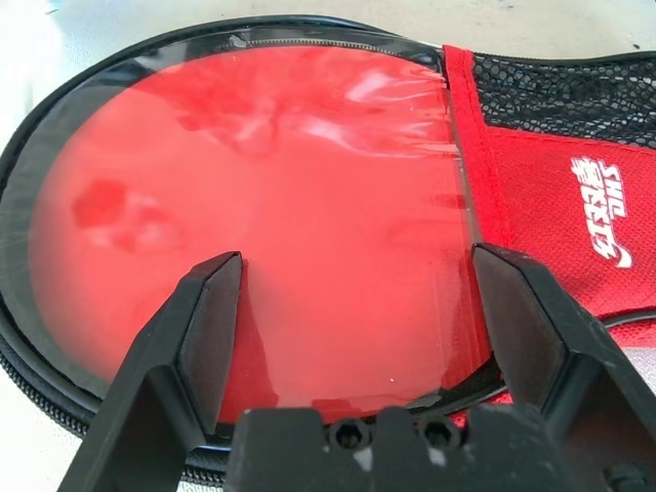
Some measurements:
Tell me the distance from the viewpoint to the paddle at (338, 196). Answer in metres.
About 0.142m from the camera.
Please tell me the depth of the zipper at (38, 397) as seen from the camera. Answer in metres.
That's 0.114m.
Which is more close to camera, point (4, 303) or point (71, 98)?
Point (4, 303), by the look of it.
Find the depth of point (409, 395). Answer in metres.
I'd estimate 0.114m.
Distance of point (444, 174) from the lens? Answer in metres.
Looks like 0.144m.
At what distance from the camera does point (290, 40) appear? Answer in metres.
Roughly 0.180m.
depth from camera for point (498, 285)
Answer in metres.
0.106m, roughly.
